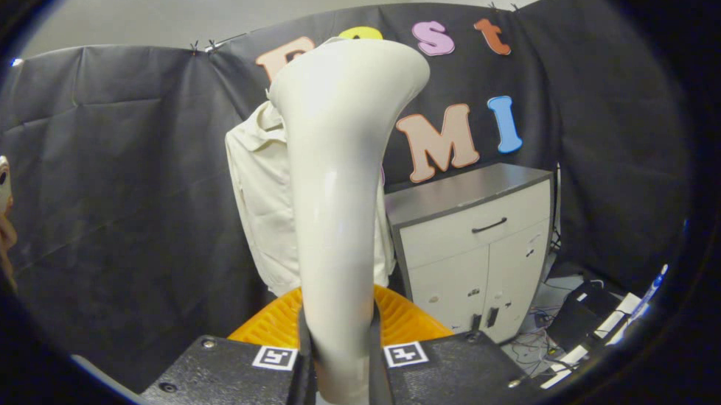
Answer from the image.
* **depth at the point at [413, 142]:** 52 cm
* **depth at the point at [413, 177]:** 54 cm
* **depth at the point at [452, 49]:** 43 cm
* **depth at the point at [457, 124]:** 50 cm
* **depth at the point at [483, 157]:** 53 cm
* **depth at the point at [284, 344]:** 8 cm
